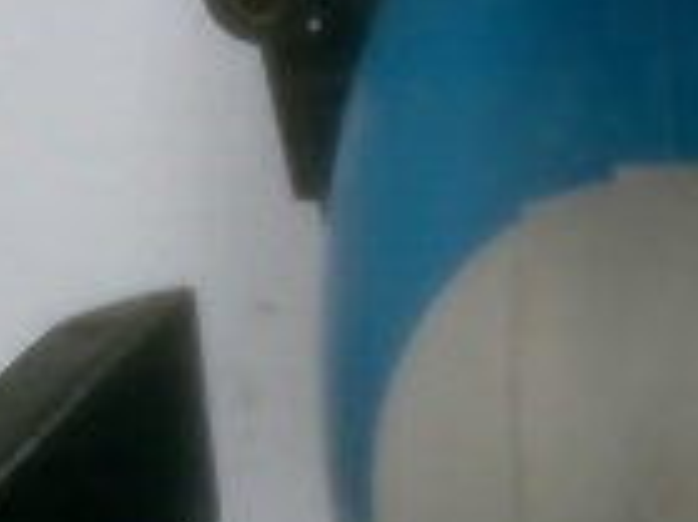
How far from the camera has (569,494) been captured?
51 mm

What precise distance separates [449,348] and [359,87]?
3.9 centimetres

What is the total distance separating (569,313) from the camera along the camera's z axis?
0.053 meters

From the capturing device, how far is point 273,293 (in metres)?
0.379

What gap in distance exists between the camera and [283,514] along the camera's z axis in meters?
0.383

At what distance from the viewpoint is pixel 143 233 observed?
389mm

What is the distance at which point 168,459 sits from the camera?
0.097 meters

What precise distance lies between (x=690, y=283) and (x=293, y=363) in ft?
1.083

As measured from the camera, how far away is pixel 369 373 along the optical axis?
7.6 cm

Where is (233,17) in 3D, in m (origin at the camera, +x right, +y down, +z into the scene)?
(-0.009, -0.020, 0.091)

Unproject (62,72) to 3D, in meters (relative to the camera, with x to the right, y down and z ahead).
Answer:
(-0.095, -0.063, 0.393)

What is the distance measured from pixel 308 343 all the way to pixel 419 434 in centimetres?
32.1

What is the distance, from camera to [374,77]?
0.288 ft

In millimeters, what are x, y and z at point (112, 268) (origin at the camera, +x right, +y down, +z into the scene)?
(-79, 3, 393)

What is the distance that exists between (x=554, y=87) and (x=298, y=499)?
0.325m

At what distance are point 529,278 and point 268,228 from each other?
32.5cm

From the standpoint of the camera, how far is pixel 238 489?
387mm

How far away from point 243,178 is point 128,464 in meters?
0.293
